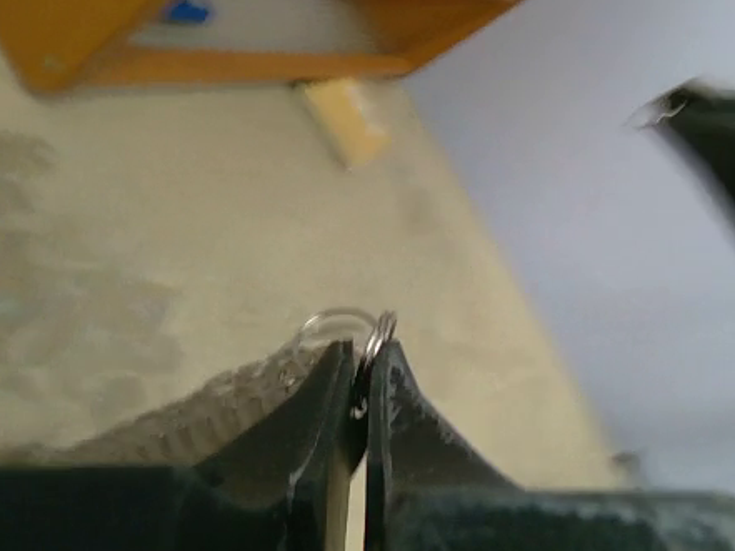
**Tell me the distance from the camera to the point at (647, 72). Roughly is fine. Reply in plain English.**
About 27 inches.

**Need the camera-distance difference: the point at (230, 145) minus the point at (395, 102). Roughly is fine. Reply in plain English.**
Just about -11 inches.

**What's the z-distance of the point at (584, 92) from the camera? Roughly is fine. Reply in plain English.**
Around 28 inches.

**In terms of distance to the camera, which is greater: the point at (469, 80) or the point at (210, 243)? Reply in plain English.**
The point at (469, 80) is farther.

